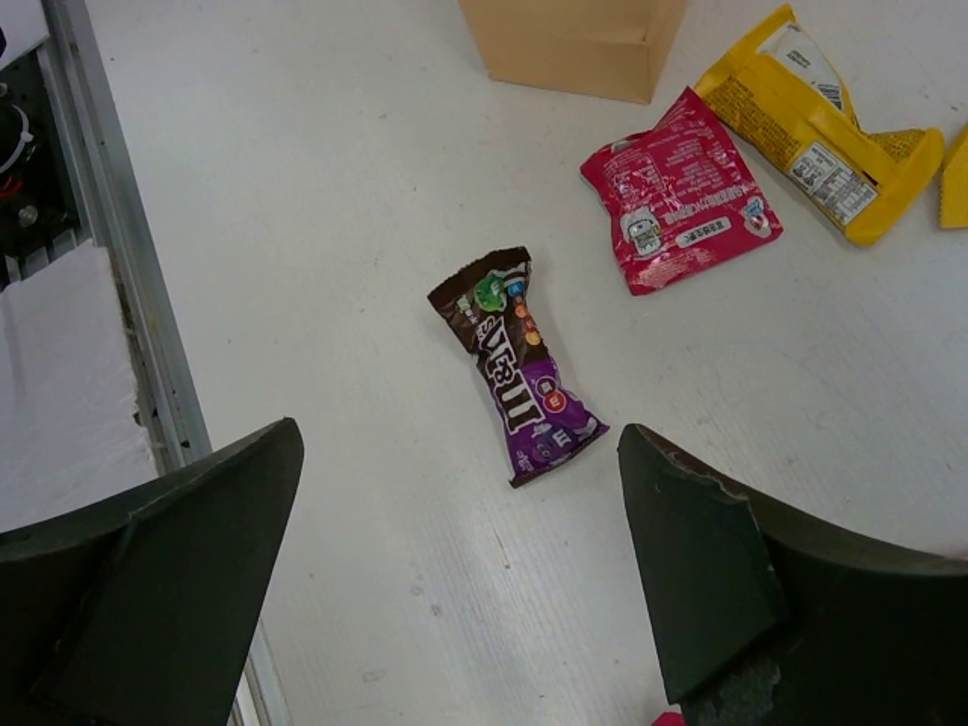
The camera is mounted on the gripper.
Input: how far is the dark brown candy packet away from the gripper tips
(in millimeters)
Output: 167 millimetres.
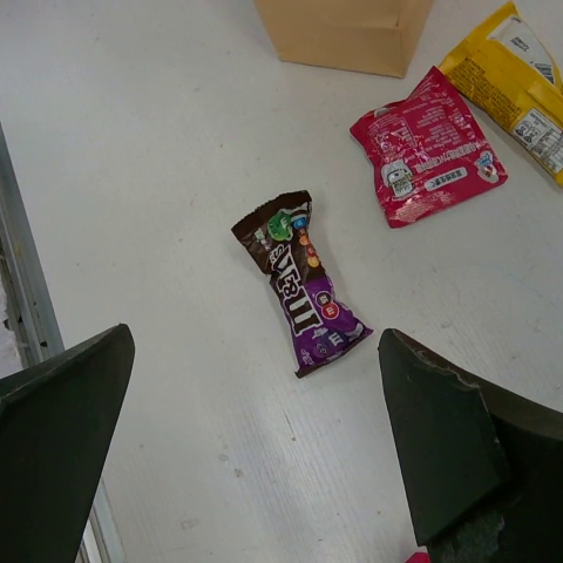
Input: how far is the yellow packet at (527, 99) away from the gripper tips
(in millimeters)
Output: 278 millimetres.
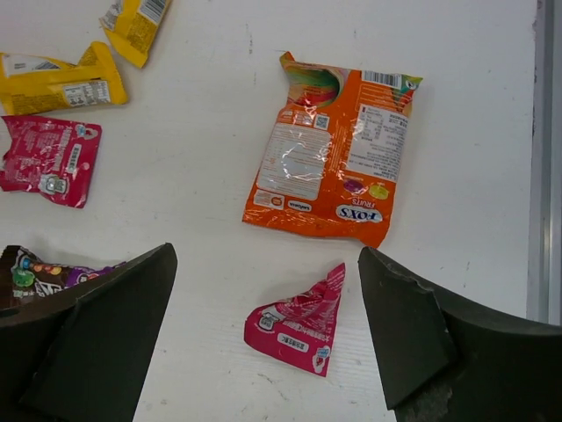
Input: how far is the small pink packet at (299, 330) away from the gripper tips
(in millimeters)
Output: 181 millimetres.
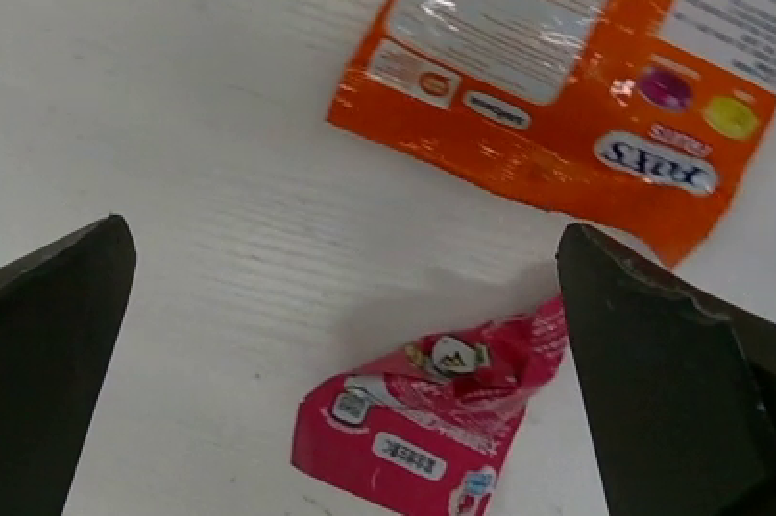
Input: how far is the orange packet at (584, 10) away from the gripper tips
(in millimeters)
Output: 118 millimetres.
